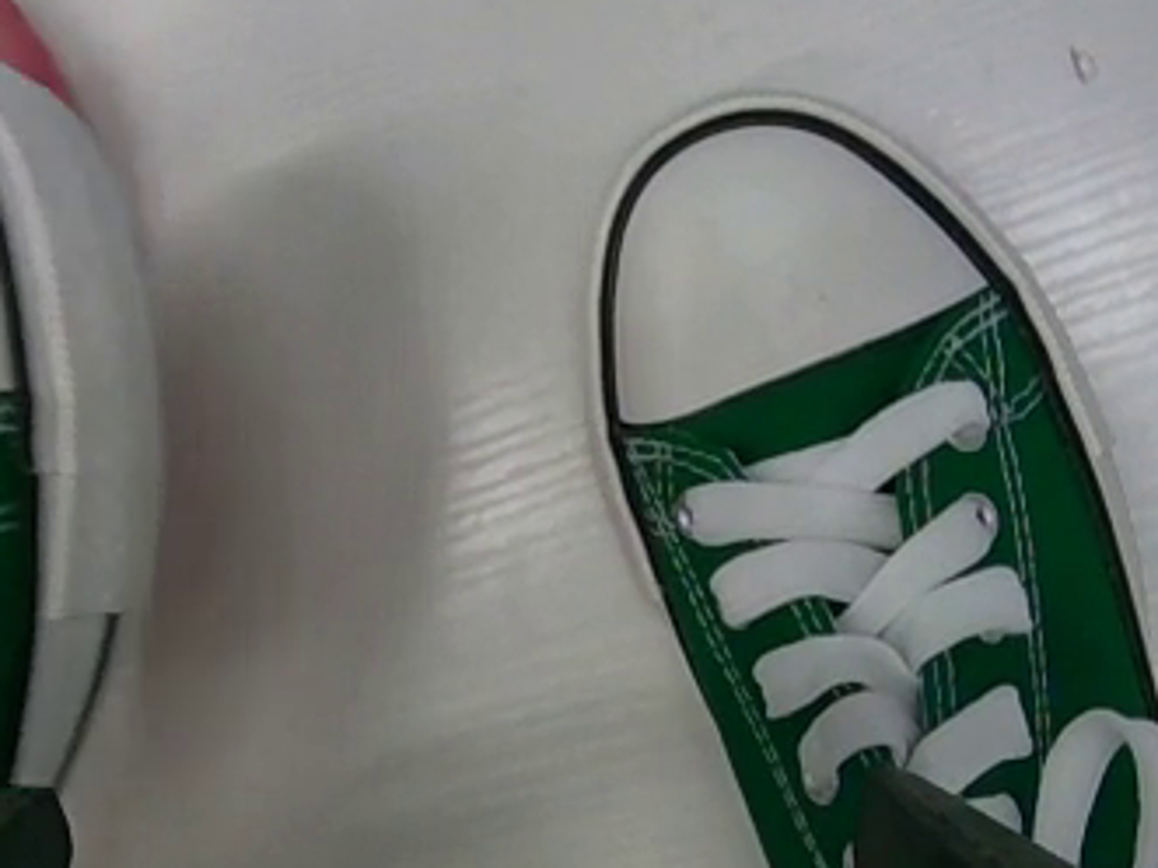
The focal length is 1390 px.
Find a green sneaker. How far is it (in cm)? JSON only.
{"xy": [865, 481], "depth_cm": 24.4}
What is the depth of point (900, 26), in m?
0.283
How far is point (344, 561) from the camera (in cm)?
32.3
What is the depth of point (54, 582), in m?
0.219
